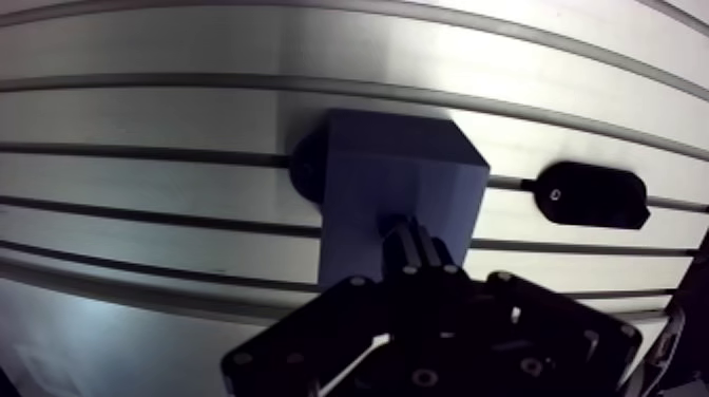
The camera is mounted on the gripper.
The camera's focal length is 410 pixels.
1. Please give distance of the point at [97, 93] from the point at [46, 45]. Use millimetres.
Somewhere around 55 millimetres.
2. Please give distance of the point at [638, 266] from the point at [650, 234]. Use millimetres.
Somewhere around 35 millimetres.
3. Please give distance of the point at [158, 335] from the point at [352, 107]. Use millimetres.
Somewhere around 249 millimetres.
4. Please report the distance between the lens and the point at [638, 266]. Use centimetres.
29.5 centimetres from the camera.
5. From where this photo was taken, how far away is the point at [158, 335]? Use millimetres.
The point at [158, 335] sits about 311 millimetres away.
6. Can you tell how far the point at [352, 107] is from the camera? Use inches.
I'd say 9.2 inches.
